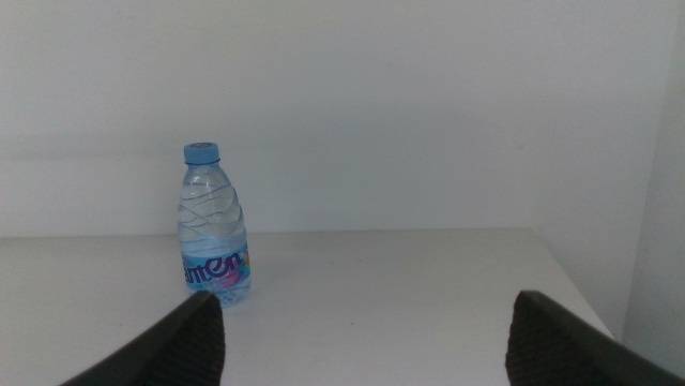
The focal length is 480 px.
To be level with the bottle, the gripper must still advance 32 centimeters.
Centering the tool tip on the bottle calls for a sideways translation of 13 centimeters to the left.
